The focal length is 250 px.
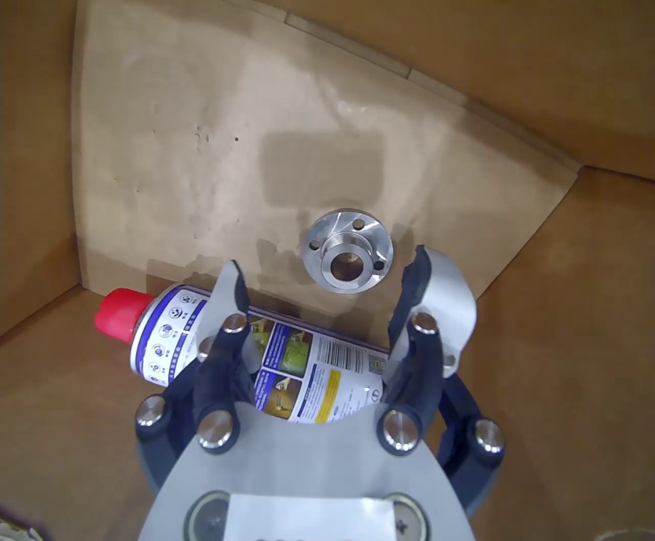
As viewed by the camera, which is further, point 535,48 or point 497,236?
point 497,236

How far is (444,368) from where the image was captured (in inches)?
2.98

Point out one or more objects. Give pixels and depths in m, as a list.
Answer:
- red-capped spray can (313, 367): 0.137 m

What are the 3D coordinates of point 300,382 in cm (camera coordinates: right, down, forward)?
(-1.3, 6.8, 13.3)

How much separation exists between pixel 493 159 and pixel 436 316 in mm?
99

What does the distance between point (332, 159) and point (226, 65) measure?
7.0cm

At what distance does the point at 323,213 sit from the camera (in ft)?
0.483

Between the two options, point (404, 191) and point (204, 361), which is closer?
point (204, 361)

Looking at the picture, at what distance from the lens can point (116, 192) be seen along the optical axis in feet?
0.495

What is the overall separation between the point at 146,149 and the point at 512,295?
0.235m

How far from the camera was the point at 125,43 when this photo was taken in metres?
0.113

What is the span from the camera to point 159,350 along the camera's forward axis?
12.7 cm

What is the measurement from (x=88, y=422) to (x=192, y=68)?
200 millimetres

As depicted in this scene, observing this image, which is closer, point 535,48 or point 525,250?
point 535,48

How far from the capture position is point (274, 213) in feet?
0.491

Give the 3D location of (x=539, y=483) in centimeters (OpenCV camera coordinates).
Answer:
(9.2, 9.4, 8.9)

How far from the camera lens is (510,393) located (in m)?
0.119

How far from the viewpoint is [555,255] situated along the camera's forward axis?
0.124 meters
